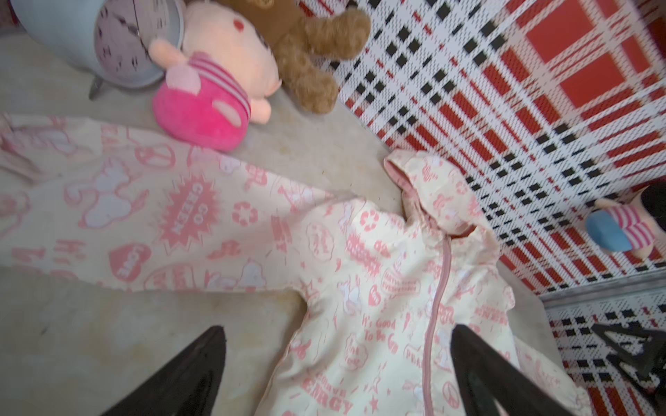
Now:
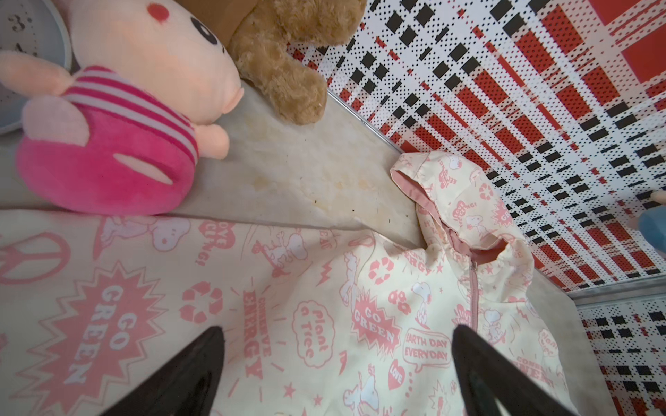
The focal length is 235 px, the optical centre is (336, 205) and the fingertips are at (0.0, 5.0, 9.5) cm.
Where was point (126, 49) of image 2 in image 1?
[220, 44]
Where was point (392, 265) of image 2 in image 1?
[377, 217]
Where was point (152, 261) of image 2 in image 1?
[218, 177]
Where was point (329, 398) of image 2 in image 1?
[327, 281]
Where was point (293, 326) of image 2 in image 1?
[307, 232]
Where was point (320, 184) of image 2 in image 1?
[327, 161]
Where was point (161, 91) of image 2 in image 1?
[235, 72]
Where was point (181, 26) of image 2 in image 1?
[250, 34]
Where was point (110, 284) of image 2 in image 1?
[197, 182]
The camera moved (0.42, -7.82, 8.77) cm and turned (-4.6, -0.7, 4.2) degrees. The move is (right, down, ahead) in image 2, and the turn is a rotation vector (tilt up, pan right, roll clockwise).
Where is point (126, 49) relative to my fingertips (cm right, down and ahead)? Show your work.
Match in image 1: (220, 44)
Lens distortion: small
With the camera's turn undone = (220, 44) rotated by (4.6, 0.7, -4.2) degrees = (204, 25)
Disparity in x = 204 - 126 = 78 px
Pixels from centre = 204 - 336 = -132 px
Depth = (focal length * move right - pixels from centre * move ahead) / disparity = (235 * 0.42 - (-132) * 8.77) / 78 = (98.7 - (-1157.64)) / 78 = 1256.34 / 78 = 16.1 cm
Right of the camera ≈ -14.5 cm
Down from the camera ≈ -10.1 cm
Offset = (right, down, depth) - fingertips = (-14.5, -10.1, 16.1) - (0.0, 5.0, 9.5) = (-14.5, -15.1, 6.6) cm
Is that point where the fingertips would close? no
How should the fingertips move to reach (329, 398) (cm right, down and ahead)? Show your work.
Match in image 1: (327, 281)
Lens distortion: small
With the camera's turn undone = (327, 281) rotated by (4.6, 0.7, -4.2) degrees = (335, 261)
Disparity in y = 261 - 398 = -137 px
Pixels from centre = 261 - 205 = 56 px
Depth = (focal length * move down - pixels from centre * move ahead) / disparity = (235 * (-7.82) - 56 * 8.77) / (-137) = (-1837.7 - 491.12) / (-137) = -2328.82 / (-137) = 17.0 cm
Right of the camera ≈ -0.6 cm
Down from the camera ≈ 13.1 cm
Offset = (right, down, depth) - fingertips = (-0.6, 13.1, 17.0) - (0.0, 5.0, 9.5) = (-0.6, 8.1, 7.5) cm
Is that point where the fingertips would close? no
